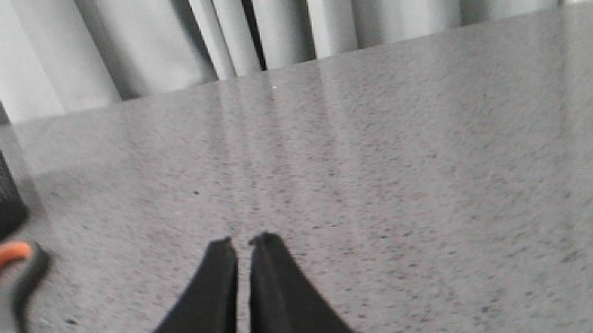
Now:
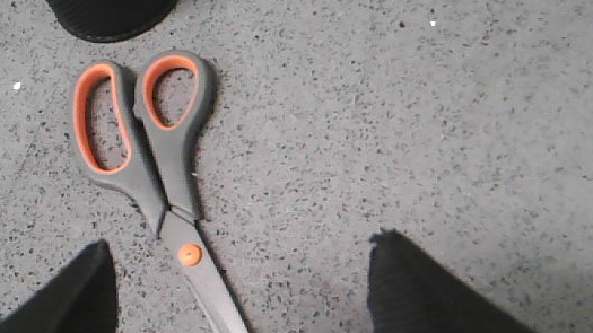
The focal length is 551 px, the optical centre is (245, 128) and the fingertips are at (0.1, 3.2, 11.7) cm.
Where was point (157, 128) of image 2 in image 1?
out of view
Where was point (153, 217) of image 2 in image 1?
out of view
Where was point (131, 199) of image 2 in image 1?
out of view
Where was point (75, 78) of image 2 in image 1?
out of view
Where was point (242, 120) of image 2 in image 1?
[69, 274]
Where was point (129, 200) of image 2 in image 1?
out of view
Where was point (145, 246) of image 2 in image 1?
out of view
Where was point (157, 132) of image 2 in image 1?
out of view
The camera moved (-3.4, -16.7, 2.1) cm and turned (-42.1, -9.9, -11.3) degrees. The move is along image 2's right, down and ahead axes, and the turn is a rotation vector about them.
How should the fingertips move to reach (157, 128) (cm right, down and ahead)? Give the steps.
Match in image 1: out of view, so can't triangulate
Depth by eye ≈ 27.6 cm
Right of the camera = (x - centre x) · depth / focal length = (157 - 245) · 27.6 / 551 = -4.4 cm
Down from the camera = (y - centre y) · depth / focal length = (128 - 128) · 27.6 / 551 = 0.0 cm
Offset = (right, down, depth) - fingertips = (-4.4, 0.0, 27.6) - (0.1, 3.2, 11.7) = (-4.5, -3.2, 15.9) cm
Between the fingers? no
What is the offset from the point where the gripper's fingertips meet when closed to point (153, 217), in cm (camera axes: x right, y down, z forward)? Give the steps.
Match in image 1: out of view, so can't triangulate
Depth by eye ≈ 25.6 cm
Right of the camera = (x - centre x) · depth / focal length = (153 - 245) · 25.6 / 551 = -4.3 cm
Down from the camera = (y - centre y) · depth / focal length = (217 - 128) · 25.6 / 551 = 4.1 cm
Offset = (right, down, depth) - fingertips = (-4.3, 4.1, 25.6) - (0.1, 3.2, 11.7) = (-4.4, 0.9, 13.9) cm
Between the fingers? no
